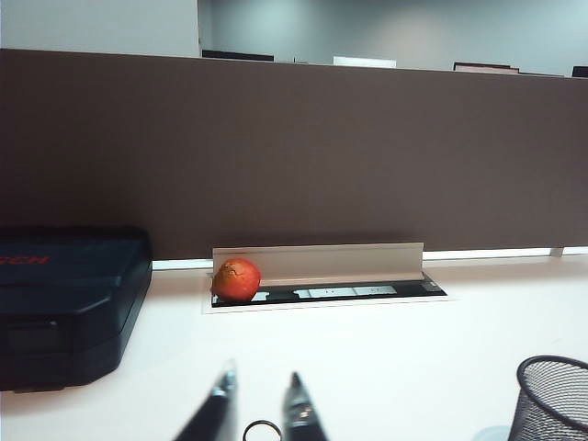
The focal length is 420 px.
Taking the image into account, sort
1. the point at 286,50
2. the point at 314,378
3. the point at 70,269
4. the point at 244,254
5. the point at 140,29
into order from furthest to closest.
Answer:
the point at 286,50 > the point at 140,29 > the point at 244,254 > the point at 70,269 > the point at 314,378

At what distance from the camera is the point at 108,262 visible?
20.83 inches

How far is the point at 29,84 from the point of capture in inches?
22.79

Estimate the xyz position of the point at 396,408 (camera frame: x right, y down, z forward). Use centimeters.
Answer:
(9.7, 19.2, 43.2)

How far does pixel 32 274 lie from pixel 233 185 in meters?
0.302

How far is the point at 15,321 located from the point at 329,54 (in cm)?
435.0

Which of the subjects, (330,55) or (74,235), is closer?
(74,235)

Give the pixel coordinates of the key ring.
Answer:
[263,429]

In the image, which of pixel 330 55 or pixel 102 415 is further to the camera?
pixel 330 55

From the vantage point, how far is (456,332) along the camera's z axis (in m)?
0.573

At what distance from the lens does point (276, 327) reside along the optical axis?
22.26 inches

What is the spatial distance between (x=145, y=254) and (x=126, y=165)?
13.9cm

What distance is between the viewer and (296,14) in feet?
13.701

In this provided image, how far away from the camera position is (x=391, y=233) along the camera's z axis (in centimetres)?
75.9

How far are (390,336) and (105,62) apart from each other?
1.783ft

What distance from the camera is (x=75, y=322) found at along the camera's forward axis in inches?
16.53

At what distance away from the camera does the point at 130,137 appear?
62.5cm

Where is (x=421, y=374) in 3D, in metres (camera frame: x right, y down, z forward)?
(0.138, 0.177, 0.485)
